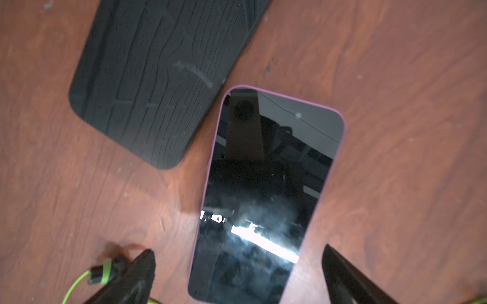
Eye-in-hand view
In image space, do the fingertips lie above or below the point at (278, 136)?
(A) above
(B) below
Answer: (B) below
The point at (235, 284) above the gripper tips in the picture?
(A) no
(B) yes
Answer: (A) no
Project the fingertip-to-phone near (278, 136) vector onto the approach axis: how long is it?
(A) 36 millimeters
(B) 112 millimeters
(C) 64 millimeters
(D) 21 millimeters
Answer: (A) 36 millimeters
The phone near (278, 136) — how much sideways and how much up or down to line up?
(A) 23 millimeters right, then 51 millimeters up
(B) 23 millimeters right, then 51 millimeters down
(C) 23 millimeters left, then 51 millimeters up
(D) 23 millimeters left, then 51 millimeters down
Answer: (A) 23 millimeters right, then 51 millimeters up
